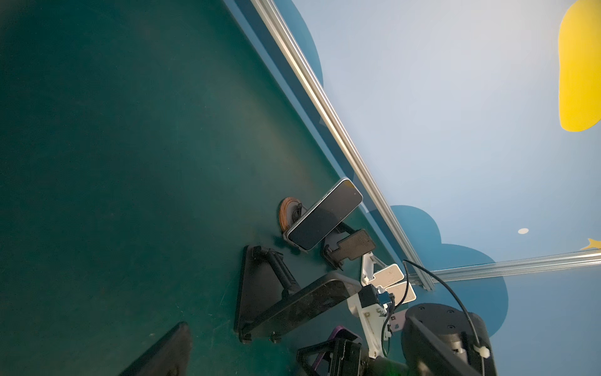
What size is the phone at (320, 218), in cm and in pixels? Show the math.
True size: about 14.6 cm
Opposite edges: (293, 245), (355, 186)
Size in pixels = sqrt((355 - 293)^2 + (245 - 186)^2) = 86 px
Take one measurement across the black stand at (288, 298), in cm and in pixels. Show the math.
True size: about 12.6 cm
Opposite edges: (238, 292), (335, 305)
Size in pixels = sqrt((335 - 238)^2 + (305 - 292)^2) = 98 px
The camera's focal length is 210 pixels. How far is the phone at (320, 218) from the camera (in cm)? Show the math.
Depth = focal length * true size / size in pixels = 210 * 14.6 / 86 = 35.7 cm
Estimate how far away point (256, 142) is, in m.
0.39
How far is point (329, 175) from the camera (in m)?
0.58
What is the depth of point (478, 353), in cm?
18.1
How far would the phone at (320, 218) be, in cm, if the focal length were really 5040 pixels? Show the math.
Depth = focal length * true size / size in pixels = 5040 * 14.6 / 86 = 855.6 cm
